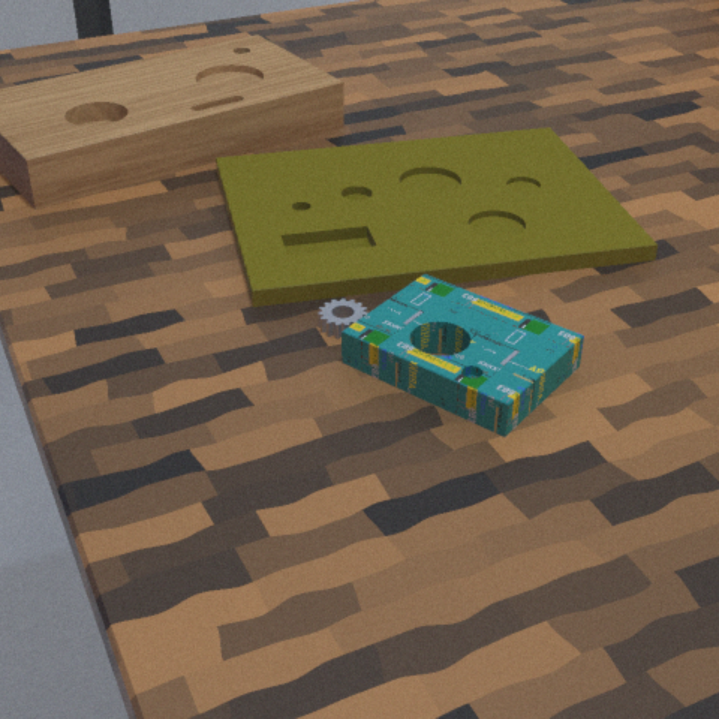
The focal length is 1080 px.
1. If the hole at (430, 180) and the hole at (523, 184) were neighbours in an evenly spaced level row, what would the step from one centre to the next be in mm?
54 millimeters
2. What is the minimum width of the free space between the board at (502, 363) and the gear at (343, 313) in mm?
7 millimeters
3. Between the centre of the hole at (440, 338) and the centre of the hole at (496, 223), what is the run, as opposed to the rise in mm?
128 millimeters
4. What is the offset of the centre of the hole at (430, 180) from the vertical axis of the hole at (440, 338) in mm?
175 millimeters
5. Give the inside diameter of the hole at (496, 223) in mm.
31 millimeters
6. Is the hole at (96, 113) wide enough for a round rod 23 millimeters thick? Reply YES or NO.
YES
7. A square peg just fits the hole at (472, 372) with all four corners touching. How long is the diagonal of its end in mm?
9 millimeters
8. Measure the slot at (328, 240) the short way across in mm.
22 millimeters
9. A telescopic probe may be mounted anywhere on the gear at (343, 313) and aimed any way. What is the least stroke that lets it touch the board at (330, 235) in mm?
14 millimeters
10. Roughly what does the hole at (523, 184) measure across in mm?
20 millimeters
